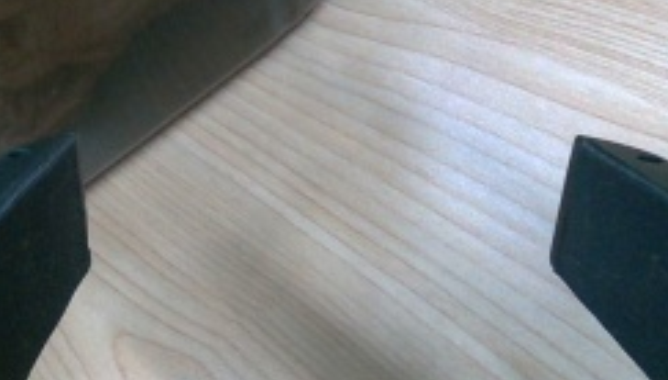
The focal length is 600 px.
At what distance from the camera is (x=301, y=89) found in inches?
7.01

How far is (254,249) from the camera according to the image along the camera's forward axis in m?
0.157

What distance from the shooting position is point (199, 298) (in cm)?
15.4

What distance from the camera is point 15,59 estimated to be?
0.125m

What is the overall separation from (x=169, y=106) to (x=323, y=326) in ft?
0.252

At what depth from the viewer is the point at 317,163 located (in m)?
0.166

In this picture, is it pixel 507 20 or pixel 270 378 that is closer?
pixel 270 378

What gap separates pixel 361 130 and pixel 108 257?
0.079 meters

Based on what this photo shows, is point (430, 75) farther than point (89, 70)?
Yes

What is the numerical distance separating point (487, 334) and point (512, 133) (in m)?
0.053

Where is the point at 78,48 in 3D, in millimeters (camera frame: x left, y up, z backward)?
(61, 34, -135)

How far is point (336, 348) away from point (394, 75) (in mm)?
78

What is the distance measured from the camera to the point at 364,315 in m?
0.146

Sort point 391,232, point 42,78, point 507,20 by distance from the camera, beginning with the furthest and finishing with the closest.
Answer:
point 507,20, point 391,232, point 42,78

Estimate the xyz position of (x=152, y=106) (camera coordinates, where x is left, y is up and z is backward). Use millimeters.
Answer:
(52, 24, -165)

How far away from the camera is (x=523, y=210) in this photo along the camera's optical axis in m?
0.151

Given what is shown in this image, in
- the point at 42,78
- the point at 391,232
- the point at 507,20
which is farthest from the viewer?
the point at 507,20

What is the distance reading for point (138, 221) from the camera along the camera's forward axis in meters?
0.166

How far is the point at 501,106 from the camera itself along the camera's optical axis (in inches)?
6.50

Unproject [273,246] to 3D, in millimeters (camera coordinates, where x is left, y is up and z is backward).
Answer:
(16, -14, -157)

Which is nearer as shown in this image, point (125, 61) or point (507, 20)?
point (125, 61)

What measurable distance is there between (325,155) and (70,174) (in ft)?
0.293
